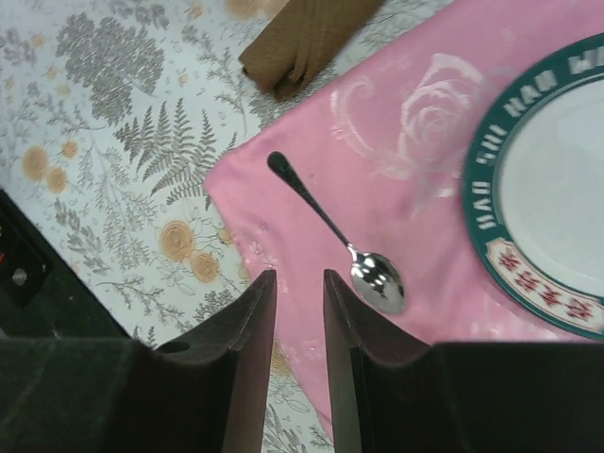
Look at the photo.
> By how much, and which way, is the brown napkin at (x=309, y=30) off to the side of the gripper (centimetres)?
right: 0.6 cm
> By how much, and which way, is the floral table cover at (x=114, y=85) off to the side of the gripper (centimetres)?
left: 19.9 cm
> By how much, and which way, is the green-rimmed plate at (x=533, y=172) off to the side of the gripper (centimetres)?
right: 16.5 cm
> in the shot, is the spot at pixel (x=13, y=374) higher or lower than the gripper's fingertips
lower
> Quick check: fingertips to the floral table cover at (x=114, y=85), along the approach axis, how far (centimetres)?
28.6 cm
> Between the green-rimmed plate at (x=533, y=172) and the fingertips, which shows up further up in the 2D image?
the green-rimmed plate at (x=533, y=172)
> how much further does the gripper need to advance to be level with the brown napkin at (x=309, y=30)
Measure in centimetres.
24.1 cm
